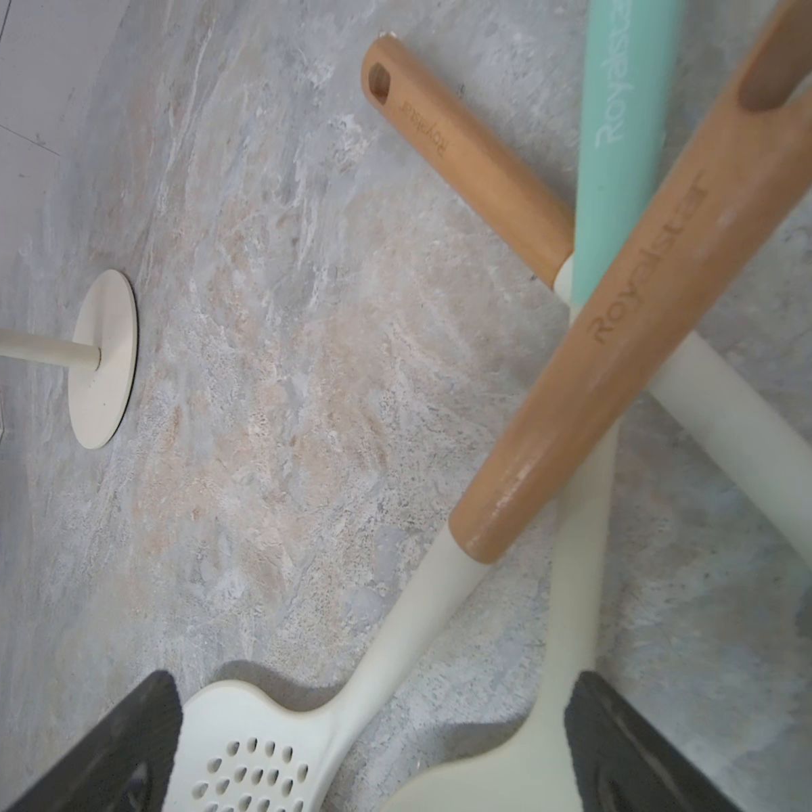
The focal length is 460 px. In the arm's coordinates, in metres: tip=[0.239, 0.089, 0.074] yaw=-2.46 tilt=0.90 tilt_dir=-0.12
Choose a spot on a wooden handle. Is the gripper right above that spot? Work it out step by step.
Wooden handle: at (605, 331)
Going straight down, the gripper lands at: (509, 626)
Gap right in the image ≈ 0.042 m
Gap up in the image ≈ 0.070 m
Image right, in the arm's axes = (cos(yaw), sin(yaw)) = (cos(-2.46), sin(-2.46)) = (-0.777, -0.630)
Image up, in the arm's axes = (-sin(yaw), cos(yaw)) = (0.630, -0.777)
Move = gap right × image right + gap up × image up = 0.042 × (-0.777, -0.630) + 0.070 × (0.630, -0.777) = (0.011, -0.081) m
Target = tip + move = (0.239, 0.089) + (0.011, -0.081) = (0.250, 0.008) m
Length of the move = √(0.011² + (-0.081)²) = 0.082 m
Lined up (within 0.02 m)? 0.082 ≥ 0.02, so no
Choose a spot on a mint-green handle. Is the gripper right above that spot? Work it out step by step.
Mint-green handle: at (624, 106)
Going straight down, the gripper lands at: (509, 626)
Gap right in the image ≈ 0.046 m
Gap up in the image ≈ 0.125 m
Image right, in the arm's axes = (cos(yaw), sin(yaw)) = (cos(-2.46), sin(-2.46)) = (-0.777, -0.630)
Image up, in the arm's axes = (-sin(yaw), cos(yaw)) = (0.630, -0.777)
Move = gap right × image right + gap up × image up = 0.046 × (-0.777, -0.630) + 0.125 × (0.630, -0.777) = (0.043, -0.126) m
Target = tip + move = (0.239, 0.089) + (0.043, -0.126) = (0.282, -0.037) m
Length of the move = √(0.043² + (-0.126)²) = 0.133 m
Lined up (within 0.02 m)? 0.133 ≥ 0.02, so no
